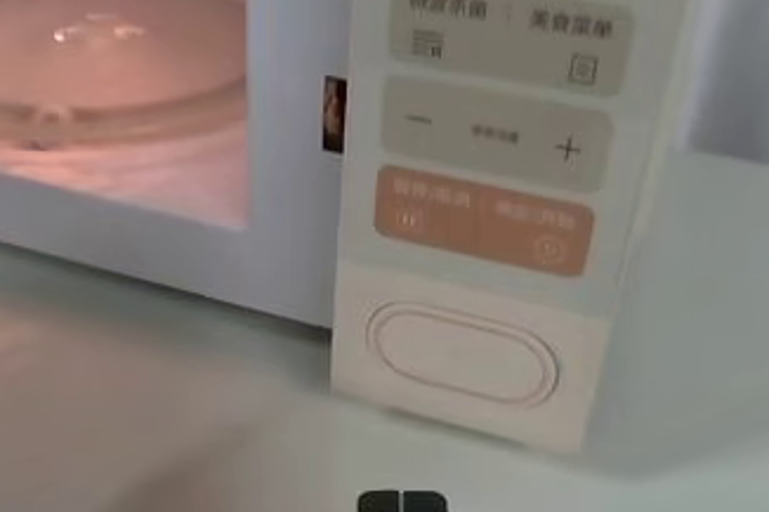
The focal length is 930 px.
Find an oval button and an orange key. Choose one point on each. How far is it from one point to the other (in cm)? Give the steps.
Oval button: at (465, 352), depth: about 27.3 cm
Orange key: at (494, 222), depth: about 25.0 cm
Difference in the image plane: about 3.9 cm
Depth difference = 27.3 - 25.0 = 2.3 cm
Straight-line distance = sqrt(difference in the image plane^2 + depth difference^2) = sqrt(3.9^2 + 2.3^2) = 4.5 cm
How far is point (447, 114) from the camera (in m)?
0.240
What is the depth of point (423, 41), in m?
0.233
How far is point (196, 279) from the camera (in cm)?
33.1
